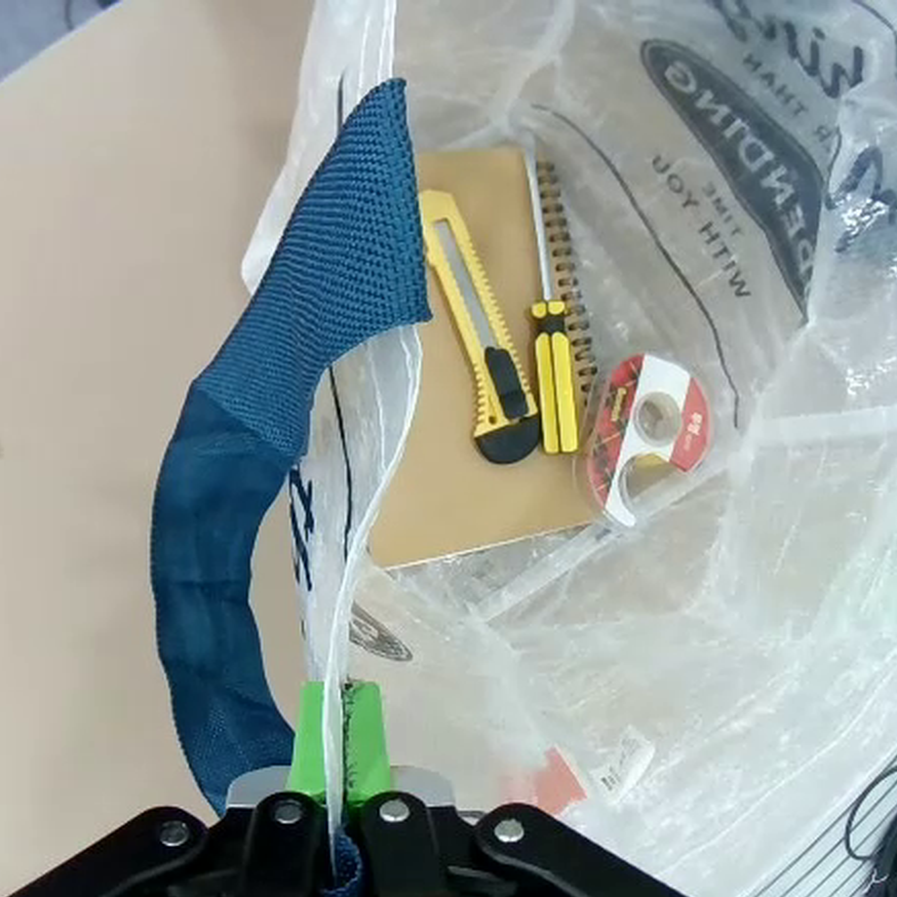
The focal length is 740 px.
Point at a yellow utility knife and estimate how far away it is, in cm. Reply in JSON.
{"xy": [505, 432], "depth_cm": 35.1}
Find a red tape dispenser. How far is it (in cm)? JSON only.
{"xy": [651, 415], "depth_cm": 35.4}
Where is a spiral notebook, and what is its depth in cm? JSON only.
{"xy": [450, 503], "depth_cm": 35.7}
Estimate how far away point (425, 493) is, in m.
0.356
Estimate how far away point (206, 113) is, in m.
0.375
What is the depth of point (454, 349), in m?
0.350
